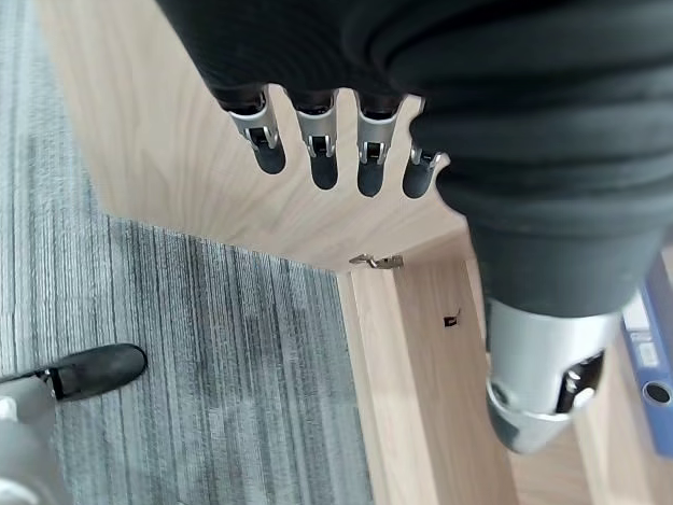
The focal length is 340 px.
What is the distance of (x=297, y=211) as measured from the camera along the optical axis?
428 mm

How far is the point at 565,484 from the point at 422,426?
0.309m

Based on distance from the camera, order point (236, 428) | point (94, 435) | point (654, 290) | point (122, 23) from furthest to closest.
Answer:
point (236, 428) > point (94, 435) > point (654, 290) > point (122, 23)

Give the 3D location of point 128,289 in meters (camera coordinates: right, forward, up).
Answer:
(-0.323, 0.537, -0.058)

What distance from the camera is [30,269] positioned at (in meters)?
0.490

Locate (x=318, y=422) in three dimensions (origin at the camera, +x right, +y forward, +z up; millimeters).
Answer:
(-35, 633, -325)

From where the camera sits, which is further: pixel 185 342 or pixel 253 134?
pixel 185 342

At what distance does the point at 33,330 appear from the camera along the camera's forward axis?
0.476 m

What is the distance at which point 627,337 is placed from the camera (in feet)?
1.267

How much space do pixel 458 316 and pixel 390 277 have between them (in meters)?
0.198

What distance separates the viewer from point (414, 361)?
675 millimetres

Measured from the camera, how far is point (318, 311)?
26.74 inches

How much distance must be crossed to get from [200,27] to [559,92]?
0.214 ft

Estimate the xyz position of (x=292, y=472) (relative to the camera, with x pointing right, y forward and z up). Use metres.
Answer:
(-0.079, 0.592, -0.393)

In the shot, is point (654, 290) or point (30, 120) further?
point (30, 120)

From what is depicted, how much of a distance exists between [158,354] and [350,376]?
1.155 feet

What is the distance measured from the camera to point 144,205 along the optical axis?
1.523 ft

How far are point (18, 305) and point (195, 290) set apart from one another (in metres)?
0.223

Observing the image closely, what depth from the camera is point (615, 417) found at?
34.5cm

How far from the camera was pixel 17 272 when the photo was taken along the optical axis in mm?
482

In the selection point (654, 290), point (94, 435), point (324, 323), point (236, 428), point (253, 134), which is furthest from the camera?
point (324, 323)

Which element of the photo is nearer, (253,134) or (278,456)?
(253,134)

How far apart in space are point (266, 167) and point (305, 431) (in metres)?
0.589
